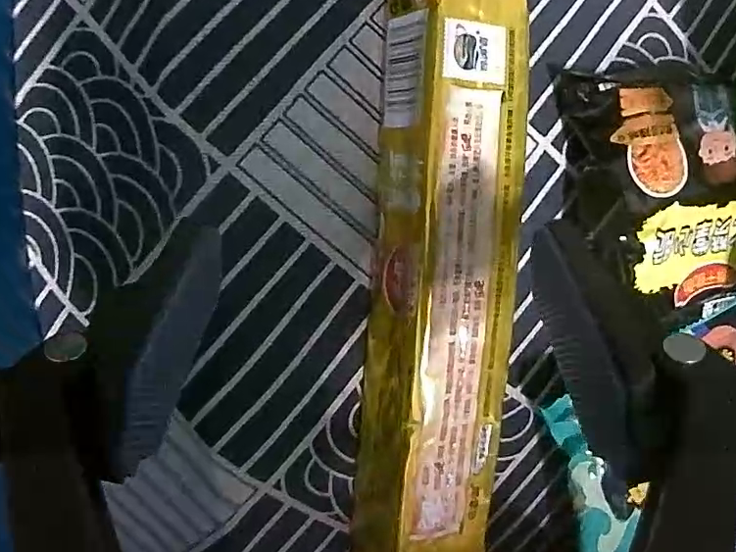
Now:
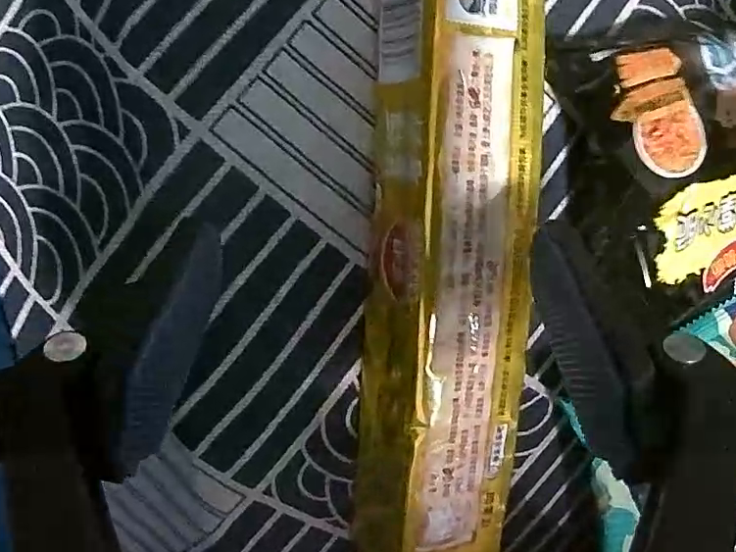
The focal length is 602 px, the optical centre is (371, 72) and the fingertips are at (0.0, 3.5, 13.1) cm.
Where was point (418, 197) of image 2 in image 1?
[418, 224]
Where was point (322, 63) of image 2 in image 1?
[335, 108]
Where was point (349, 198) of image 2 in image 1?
[356, 226]
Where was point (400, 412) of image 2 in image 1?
[397, 414]
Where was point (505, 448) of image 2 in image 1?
[489, 447]
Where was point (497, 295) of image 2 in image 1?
[483, 311]
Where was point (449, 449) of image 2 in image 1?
[440, 445]
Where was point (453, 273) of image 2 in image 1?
[445, 290]
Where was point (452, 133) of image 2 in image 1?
[446, 172]
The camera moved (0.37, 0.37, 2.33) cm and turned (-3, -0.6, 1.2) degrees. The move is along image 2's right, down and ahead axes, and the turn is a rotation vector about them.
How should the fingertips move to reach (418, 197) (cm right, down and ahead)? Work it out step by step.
In image 1: (418, 224)
Lens distortion: small
Without the rotation = (418, 224) rotated by (3, 0.6, -1.2) degrees = (427, 190)
Parallax in x = 427 - 418 = 9 px, too small to triangulate
Depth ≈ 13.2 cm
Right of the camera = (x - centre x) * depth / focal length = (418 - 371) * 13.2 / 602 = 1.0 cm
Down from the camera = (y - centre y) * depth / focal length = (197 - 72) * 13.2 / 602 = 2.7 cm
From the fingertips = (right, down, depth) - fingertips = (1.0, 2.7, 13.2) - (0.0, 3.5, 13.1) = (1.0, -0.8, 0.1) cm
Between the fingers? yes
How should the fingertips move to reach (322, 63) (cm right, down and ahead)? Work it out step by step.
In image 1: (335, 108)
Lens distortion: small
Without the rotation = (335, 108) rotated by (3, 0.6, -1.2) degrees = (342, 77)
Parallax in x = 342 - 322 = 20 px
Pixels from centre = 342 - 371 = -29 px
Depth = (focal length * move right - pixels from centre * move ahead) / parallax = (602 * 0.37 - (-29) * 2.33) / 20 = (222.74 - (-67.57)) / 20 = 290.31 / 20 = 14.5 cm
Right of the camera = (x - centre x) * depth / focal length = (322 - 371) * 14.5 / 602 = -1.2 cm
Down from the camera = (y - centre y) * depth / focal length = (63 - 72) * 14.5 / 602 = -0.2 cm
From the fingertips = (right, down, depth) - fingertips = (-1.2, -0.2, 14.5) - (0.0, 3.5, 13.1) = (-1.2, -3.7, 1.4) cm
Between the fingers? no
